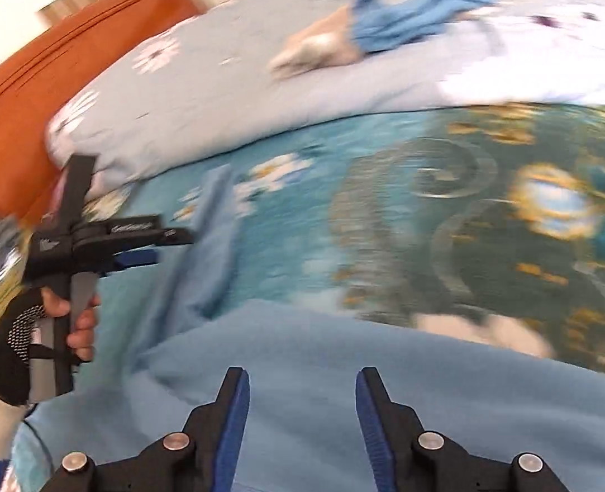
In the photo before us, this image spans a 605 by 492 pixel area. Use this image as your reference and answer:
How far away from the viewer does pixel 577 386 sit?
0.388 feet

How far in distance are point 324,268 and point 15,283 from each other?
58.9 centimetres

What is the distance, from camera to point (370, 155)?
0.357 m

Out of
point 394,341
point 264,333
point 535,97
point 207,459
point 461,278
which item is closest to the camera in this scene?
point 207,459

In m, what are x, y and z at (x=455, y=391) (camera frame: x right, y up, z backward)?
(0.080, -0.073, -0.153)

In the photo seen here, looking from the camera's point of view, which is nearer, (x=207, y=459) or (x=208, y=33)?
(x=207, y=459)

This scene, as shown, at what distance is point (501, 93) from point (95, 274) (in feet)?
1.484

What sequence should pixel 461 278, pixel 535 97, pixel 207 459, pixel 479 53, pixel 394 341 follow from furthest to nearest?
pixel 479 53
pixel 535 97
pixel 461 278
pixel 394 341
pixel 207 459

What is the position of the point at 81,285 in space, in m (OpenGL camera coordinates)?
(-0.182, -0.028, -0.239)

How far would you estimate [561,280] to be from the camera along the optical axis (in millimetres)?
170

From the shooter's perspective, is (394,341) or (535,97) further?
(535,97)

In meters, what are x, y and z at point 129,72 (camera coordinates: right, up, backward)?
(-0.523, 0.549, -0.862)

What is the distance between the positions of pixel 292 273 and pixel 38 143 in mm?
1080

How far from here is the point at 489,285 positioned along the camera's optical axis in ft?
0.641

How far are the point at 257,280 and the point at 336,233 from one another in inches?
3.22

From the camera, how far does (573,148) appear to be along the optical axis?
0.757 feet

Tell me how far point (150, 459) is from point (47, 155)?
1.186 metres

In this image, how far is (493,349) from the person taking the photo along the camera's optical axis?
0.157 metres

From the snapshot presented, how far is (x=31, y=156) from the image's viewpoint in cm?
82.1

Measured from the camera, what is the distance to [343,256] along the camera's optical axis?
27.5cm

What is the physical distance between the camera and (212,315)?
0.304 meters

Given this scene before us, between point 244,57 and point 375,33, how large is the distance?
65.7 centimetres
